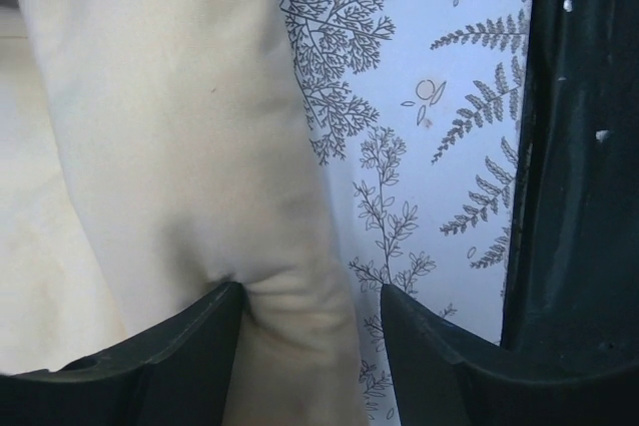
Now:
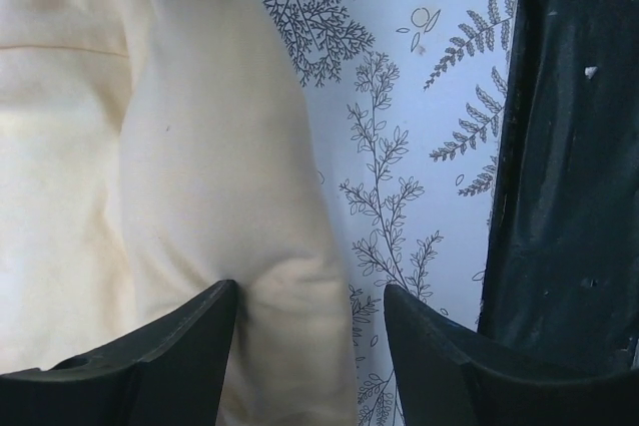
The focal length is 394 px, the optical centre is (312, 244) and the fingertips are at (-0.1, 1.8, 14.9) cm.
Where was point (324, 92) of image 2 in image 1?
[328, 171]
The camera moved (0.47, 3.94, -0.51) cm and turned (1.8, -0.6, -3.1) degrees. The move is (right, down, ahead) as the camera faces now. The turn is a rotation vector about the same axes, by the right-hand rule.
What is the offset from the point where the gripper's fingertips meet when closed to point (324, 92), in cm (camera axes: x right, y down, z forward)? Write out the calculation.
Same point in image 1: (328, 171)
Lens distortion: small
With the camera's turn undone = (328, 171) rotated by (-1.8, 0.6, 3.1) degrees = (336, 185)
Parallax in y = 185 − 92 = 93 px
Pixels from centre = 185 − 244 = -59 px
Depth = (focal length × move down − pixels from centre × move ahead) / parallax = (394 × 3.94 − (-59) × (-0.51)) / 93 = (1552.36 − 30.09) / 93 = 1522.27 / 93 = 16.4 cm
Right of the camera = (x − centre x) × depth / focal length = (324 − 312) × 16.4 / 394 = 0.5 cm
Down from the camera = (y − centre y) × depth / focal length = (92 − 244) × 16.4 / 394 = -6.3 cm
From the fingertips = (right, down, depth) − fingertips = (0.5, -6.3, 16.4) − (-0.1, 1.8, 14.9) = (0.6, -8.1, 1.5) cm
Between the fingers? no
